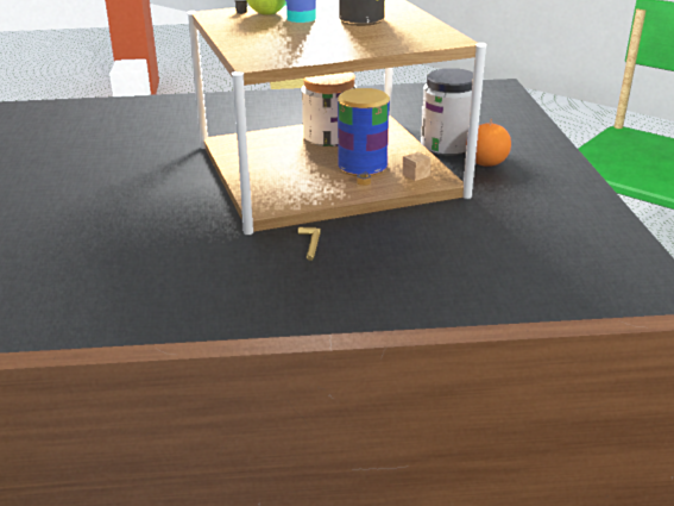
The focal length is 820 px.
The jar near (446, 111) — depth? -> roughly 126.3 centimeters
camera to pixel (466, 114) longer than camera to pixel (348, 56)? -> yes
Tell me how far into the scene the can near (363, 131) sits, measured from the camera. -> roughly 116.5 centimeters
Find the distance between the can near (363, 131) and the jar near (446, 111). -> roughly 16.9 centimeters
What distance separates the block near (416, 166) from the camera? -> roughly 117.8 centimeters
